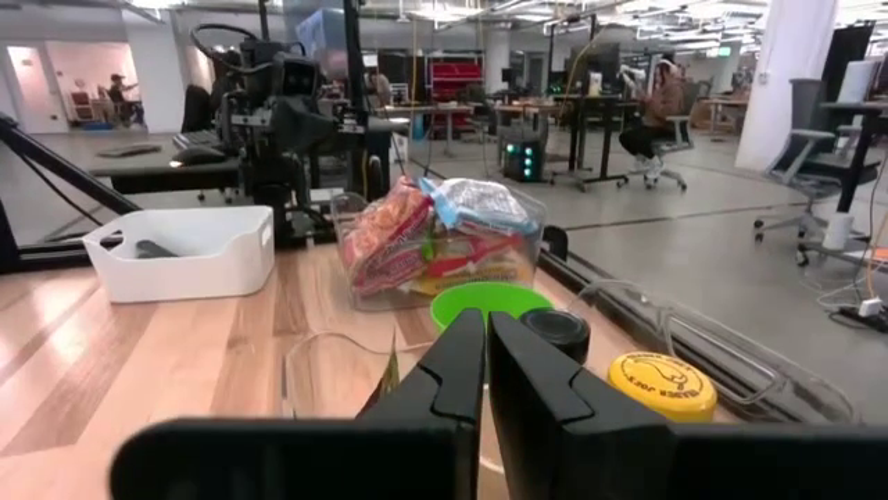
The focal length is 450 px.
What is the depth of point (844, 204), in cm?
299.7
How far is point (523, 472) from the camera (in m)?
0.074
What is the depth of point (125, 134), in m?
4.268
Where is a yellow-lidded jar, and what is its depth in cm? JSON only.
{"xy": [652, 377], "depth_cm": 21.7}
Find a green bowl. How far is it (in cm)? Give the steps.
Pixel: (489, 296)
Edges: (430, 311), (538, 293)
Apparent size = √((538 - 430)² + (311 - 293)²) = 109 px
Physical size ≈ 11.2 cm
Distance from the camera = focal length · physical size / apparent size = 450 · 11.2 / 109 = 46.2 cm
